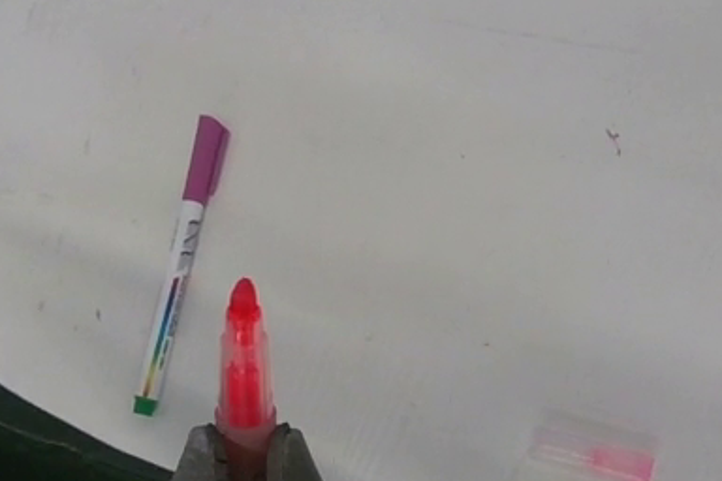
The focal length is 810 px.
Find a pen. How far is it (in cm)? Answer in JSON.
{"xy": [211, 136], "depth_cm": 37.4}
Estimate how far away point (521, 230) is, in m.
0.32
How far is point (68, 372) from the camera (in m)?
0.39
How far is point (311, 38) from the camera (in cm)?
37.3
